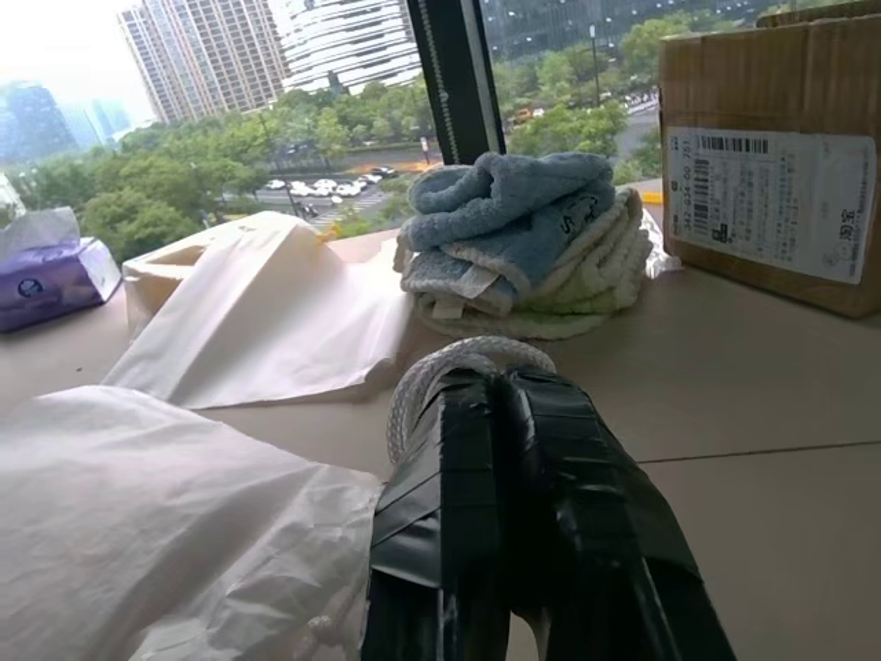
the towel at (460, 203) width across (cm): 4.0
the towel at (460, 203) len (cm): 11.6
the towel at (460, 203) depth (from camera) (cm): 33.3
